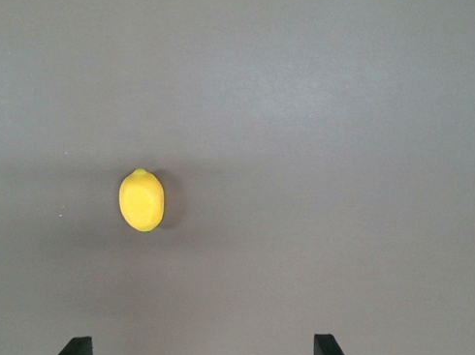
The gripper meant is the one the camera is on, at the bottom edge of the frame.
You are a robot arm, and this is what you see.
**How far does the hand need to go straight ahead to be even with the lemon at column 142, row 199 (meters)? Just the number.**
0.363

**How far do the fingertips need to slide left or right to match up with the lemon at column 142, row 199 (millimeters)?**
left by 105

